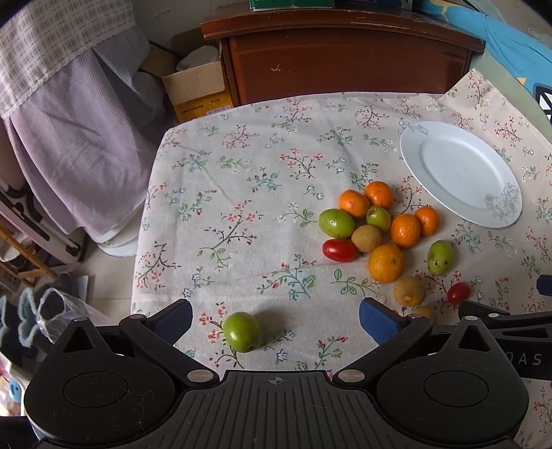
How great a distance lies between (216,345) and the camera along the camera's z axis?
0.20m

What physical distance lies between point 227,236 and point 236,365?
12.8cm

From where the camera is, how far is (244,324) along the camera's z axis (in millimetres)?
185

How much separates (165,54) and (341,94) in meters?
0.52

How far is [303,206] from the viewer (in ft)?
0.90

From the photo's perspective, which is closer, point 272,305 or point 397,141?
point 272,305

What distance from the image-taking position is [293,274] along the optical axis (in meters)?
0.23

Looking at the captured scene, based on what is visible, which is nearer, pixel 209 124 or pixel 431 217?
pixel 431 217

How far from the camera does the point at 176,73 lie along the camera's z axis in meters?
0.41

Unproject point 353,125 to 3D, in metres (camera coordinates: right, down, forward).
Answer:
(0.114, -0.168, 0.345)

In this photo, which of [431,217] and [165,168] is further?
[165,168]

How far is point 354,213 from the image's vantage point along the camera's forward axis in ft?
0.79

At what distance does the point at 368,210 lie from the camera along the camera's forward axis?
0.771 ft

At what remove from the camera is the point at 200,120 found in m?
0.37

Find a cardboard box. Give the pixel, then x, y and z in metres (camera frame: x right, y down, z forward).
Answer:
[196, 86], at (-0.163, -0.308, 0.438)

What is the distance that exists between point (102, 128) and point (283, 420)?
53.5 centimetres

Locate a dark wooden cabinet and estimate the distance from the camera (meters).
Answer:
[345, 58], 0.321 meters

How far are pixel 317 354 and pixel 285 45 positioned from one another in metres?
0.39

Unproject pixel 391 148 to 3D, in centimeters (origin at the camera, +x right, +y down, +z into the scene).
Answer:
(15.6, -12.3, 31.3)
